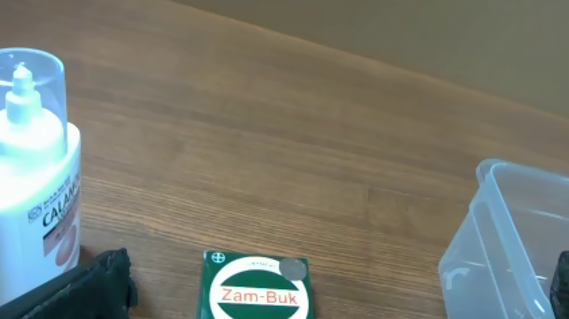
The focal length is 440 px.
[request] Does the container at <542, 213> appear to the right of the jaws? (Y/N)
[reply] Y
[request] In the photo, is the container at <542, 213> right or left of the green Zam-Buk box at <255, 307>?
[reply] right
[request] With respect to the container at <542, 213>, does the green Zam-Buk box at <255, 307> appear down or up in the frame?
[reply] down
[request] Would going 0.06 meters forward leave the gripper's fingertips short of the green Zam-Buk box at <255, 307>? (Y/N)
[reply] Y
